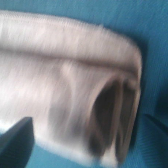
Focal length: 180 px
> how to center the jaws on the towel at (59, 92)? left or right, up or down, how much
(in inches) Format: JSON Positive means right and up.
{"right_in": -0.7, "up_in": 0.8}
> fingertips to the towel at (59, 92), forward component along the tool axis only? (in inches) Format: JSON
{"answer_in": 0.6}
